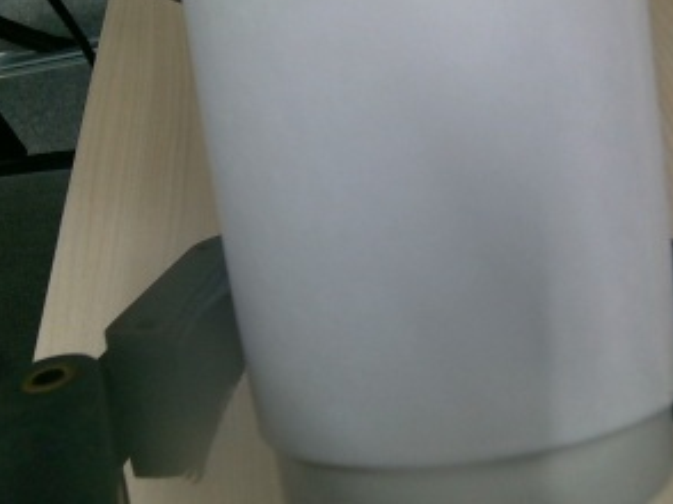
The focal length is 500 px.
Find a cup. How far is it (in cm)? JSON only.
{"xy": [431, 209], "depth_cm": 6.0}
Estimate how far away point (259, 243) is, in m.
0.067
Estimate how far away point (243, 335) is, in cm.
7.5
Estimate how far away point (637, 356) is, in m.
0.067
